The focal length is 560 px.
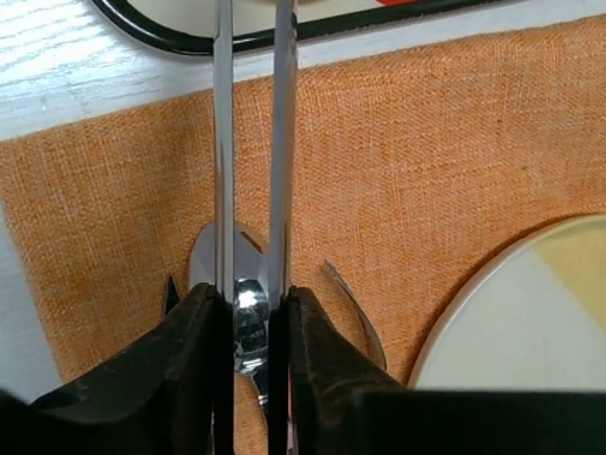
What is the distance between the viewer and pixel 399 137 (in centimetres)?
23.7

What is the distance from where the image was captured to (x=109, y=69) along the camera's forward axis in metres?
0.20

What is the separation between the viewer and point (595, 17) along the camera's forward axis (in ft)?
0.83

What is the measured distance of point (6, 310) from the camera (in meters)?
0.20

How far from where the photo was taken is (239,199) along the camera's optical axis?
0.22 meters

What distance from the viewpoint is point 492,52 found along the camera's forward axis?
9.48 inches

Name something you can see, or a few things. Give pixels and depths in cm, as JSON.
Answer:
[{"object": "strawberry-print tray", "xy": [108, 3], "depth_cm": 18.0}]

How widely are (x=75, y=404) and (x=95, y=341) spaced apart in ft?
0.48

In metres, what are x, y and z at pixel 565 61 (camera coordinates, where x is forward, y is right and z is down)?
(0.251, 0.116, -0.073)

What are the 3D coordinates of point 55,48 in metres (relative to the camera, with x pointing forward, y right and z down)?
(0.190, -0.086, -0.063)

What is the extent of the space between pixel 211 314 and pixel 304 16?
13.2 centimetres

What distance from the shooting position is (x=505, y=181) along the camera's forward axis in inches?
10.44

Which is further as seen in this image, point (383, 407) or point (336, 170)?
point (336, 170)

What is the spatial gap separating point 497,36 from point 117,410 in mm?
230

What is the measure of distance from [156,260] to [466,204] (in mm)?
142

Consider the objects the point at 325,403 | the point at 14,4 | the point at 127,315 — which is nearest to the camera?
the point at 325,403

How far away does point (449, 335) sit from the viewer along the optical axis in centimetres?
26.9

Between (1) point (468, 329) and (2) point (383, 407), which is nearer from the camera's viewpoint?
(2) point (383, 407)
